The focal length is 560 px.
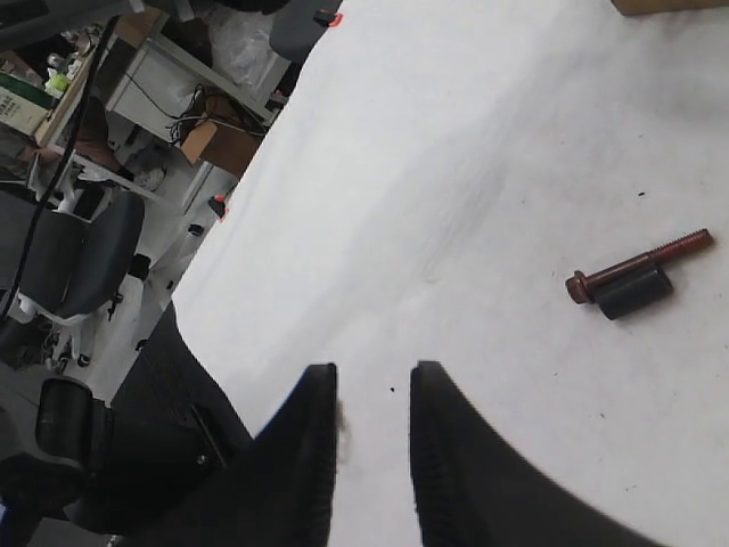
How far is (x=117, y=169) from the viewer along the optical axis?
2.73 meters

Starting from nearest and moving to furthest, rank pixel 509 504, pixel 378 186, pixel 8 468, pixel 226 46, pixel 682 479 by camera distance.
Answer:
1. pixel 509 504
2. pixel 682 479
3. pixel 8 468
4. pixel 378 186
5. pixel 226 46

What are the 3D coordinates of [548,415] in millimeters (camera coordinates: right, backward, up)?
(92, -294, -86)

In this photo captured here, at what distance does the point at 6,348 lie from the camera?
261.8 cm

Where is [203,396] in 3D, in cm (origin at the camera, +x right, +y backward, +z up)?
(-16.8, -55.6, -14.4)

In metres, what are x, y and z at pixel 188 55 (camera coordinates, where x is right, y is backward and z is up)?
(-0.691, -2.110, 0.733)

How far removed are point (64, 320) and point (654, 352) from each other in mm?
2268

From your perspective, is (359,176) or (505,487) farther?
(359,176)

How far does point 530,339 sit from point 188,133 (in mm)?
2243

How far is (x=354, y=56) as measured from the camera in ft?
2.07

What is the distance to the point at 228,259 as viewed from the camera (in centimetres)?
63.9

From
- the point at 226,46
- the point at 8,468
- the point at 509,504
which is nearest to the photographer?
the point at 509,504

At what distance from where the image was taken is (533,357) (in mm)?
314

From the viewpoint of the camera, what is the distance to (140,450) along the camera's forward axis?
1.486 feet

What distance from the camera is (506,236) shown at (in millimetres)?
366

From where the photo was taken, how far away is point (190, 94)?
2.38 metres

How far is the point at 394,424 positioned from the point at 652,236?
0.19m

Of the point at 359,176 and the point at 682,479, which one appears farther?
the point at 359,176

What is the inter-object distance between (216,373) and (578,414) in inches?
14.87

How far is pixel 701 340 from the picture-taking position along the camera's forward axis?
0.26 metres

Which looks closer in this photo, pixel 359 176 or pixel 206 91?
pixel 359 176

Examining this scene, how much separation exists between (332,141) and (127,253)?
5.394ft

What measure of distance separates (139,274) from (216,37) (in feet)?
3.34
